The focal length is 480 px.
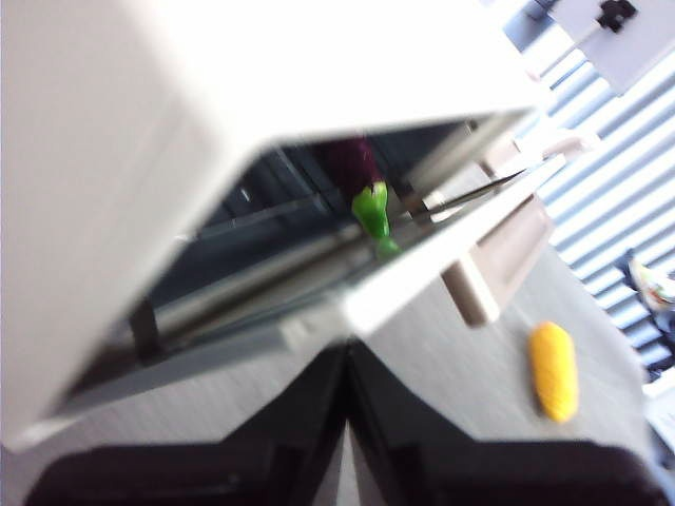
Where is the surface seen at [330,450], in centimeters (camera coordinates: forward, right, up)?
(9.7, -0.3, -4.0)

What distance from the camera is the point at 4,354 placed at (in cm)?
15.7

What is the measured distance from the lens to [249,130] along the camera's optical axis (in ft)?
0.278

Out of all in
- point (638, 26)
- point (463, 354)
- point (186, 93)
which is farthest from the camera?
point (638, 26)

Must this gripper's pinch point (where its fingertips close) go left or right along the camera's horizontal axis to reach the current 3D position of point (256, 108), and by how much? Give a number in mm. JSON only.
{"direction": "left", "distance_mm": 17}

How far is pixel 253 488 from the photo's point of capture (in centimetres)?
5.2

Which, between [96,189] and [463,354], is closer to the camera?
[96,189]

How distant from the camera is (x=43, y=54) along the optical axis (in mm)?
98

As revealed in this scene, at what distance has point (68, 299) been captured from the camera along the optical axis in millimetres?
125

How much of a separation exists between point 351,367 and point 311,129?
0.053 m

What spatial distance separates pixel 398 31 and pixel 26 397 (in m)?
0.185

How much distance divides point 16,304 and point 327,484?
0.352 feet

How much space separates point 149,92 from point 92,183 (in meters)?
0.029

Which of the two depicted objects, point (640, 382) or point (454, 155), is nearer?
point (454, 155)

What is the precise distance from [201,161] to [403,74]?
0.303 feet

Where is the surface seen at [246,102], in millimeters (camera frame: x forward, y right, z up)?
(87, -18, 27)

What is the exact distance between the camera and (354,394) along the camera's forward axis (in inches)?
4.06

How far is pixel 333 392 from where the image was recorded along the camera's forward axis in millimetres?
99

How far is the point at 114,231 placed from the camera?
0.345 ft

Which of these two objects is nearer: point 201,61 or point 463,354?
point 201,61

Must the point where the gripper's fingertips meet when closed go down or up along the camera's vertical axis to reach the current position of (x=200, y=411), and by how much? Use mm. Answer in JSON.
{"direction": "down", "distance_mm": 58}

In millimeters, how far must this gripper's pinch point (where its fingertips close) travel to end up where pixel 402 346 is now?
301

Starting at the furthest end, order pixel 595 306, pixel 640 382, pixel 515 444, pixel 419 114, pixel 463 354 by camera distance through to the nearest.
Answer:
pixel 595 306 → pixel 640 382 → pixel 463 354 → pixel 419 114 → pixel 515 444

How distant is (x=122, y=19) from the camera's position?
8.5 cm

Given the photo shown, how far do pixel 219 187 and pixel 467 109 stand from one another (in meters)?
0.123

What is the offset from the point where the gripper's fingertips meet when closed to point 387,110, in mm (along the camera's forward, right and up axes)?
(7, 10, 69)

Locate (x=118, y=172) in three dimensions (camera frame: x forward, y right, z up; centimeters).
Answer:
(9.8, -4.6, 1.7)
